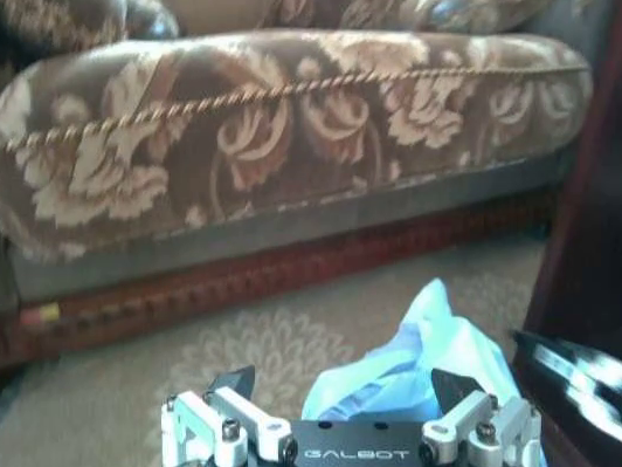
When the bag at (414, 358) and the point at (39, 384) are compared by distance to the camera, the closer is the bag at (414, 358).
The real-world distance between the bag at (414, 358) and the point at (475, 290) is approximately 67.7 centimetres.
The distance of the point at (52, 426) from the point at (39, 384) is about 10.6 centimetres.
